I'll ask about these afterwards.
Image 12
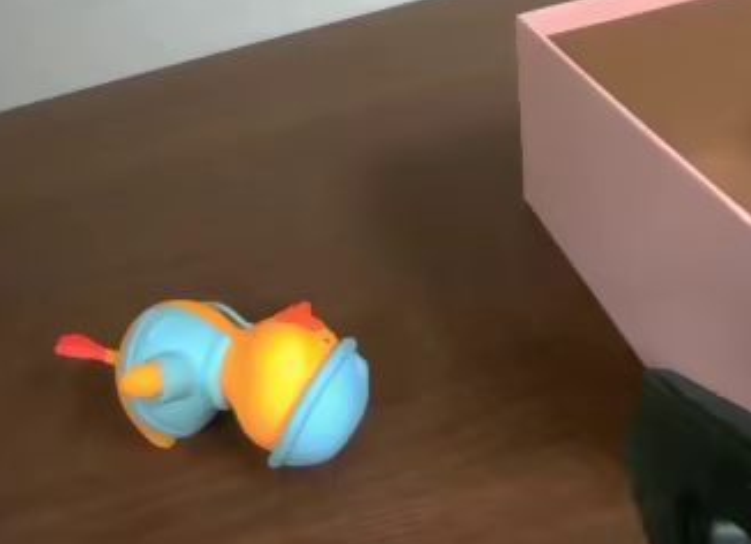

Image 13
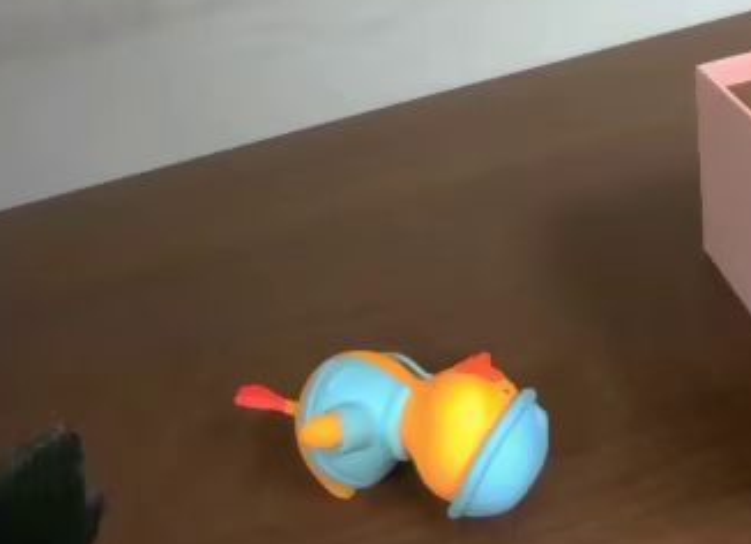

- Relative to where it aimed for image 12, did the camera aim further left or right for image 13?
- left
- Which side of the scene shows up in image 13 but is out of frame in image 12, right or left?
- left
